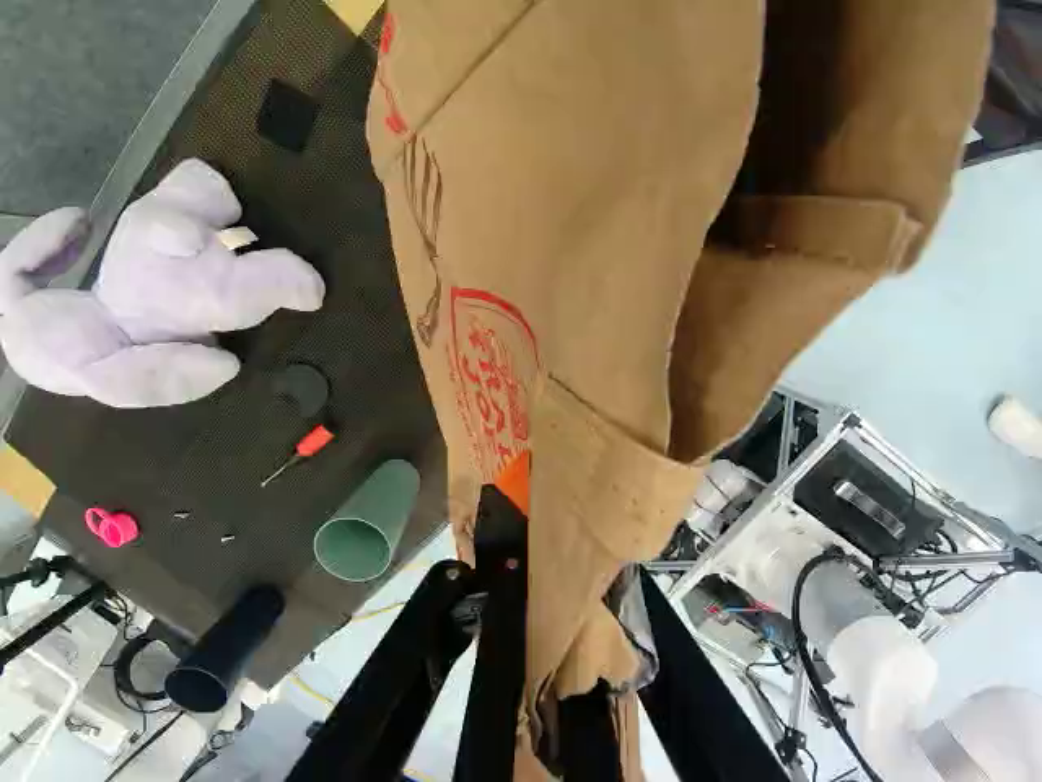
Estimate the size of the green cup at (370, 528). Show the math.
True size ~ 16.1 cm
Edges: (330, 572), (418, 479)
Apparent size = sqrt((418 - 330)**2 + (572 - 479)**2) = 128 px
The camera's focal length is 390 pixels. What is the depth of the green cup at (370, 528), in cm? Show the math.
Distance = focal length * true size / apparent size = 390 * 16.1 / 128 = 49.1 cm
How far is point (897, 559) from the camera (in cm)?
70.3
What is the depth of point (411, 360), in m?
0.548
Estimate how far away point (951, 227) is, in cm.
106.2
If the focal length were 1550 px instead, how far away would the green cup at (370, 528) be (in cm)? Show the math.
Distance = focal length * true size / apparent size = 1550 * 16.1 / 128 = 195.0 cm
